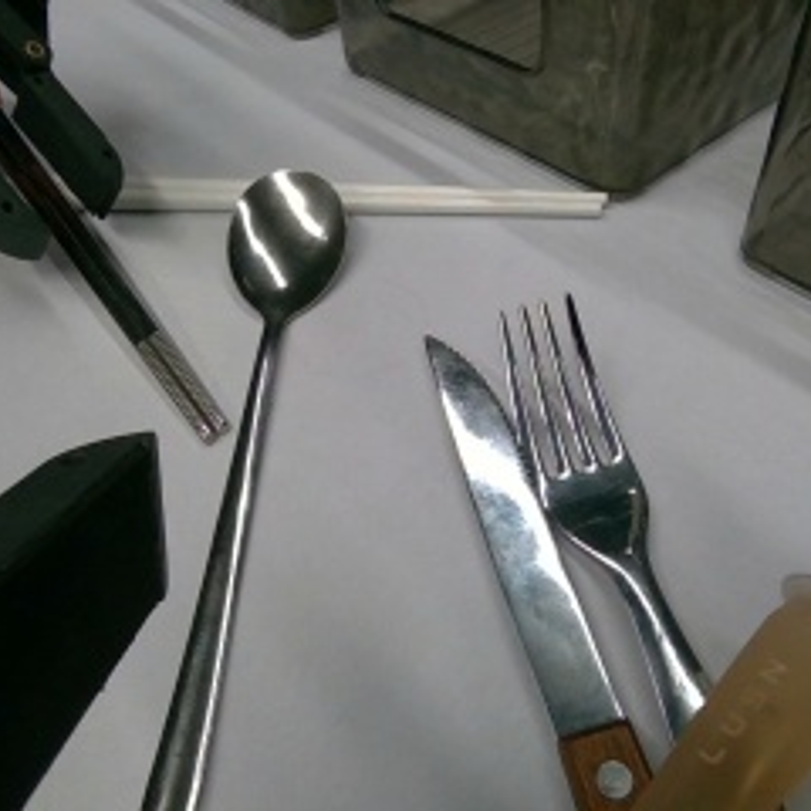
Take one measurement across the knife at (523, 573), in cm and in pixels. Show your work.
Actual size ≈ 1.2 cm
Edges: (500, 582), (558, 562)
Size in pixels = √((558 - 500)² + (582 - 562)²) = 61 px
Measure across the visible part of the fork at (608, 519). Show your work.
Actual size ≈ 1.9 cm
Edges: (565, 536), (647, 505)
Size in pixels = √((647 - 565)² + (536 - 505)²) = 88 px
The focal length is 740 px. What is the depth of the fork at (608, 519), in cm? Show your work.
Depth = focal length × actual size / size in pixels = 740 × 1.9 / 88 = 16.0 cm
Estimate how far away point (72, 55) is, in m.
0.35
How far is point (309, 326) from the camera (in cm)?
20.9
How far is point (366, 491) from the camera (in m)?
0.17
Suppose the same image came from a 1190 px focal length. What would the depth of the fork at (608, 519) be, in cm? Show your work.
Depth = focal length × actual size / size in pixels = 1190 × 1.9 / 88 = 25.7 cm
